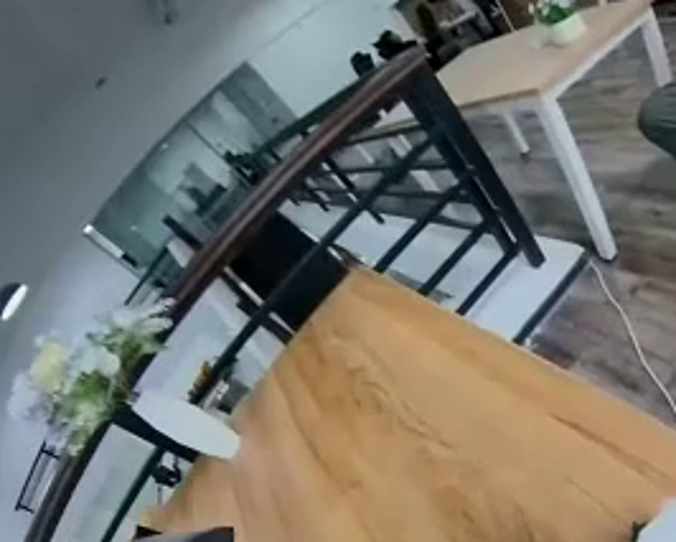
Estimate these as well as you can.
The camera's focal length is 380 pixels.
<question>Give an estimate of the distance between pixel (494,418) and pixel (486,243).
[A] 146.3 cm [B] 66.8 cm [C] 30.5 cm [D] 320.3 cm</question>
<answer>A</answer>
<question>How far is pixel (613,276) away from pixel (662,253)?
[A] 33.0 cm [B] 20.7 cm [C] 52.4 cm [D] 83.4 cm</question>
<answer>B</answer>
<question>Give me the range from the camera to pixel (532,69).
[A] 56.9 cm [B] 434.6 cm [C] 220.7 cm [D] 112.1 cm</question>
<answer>D</answer>
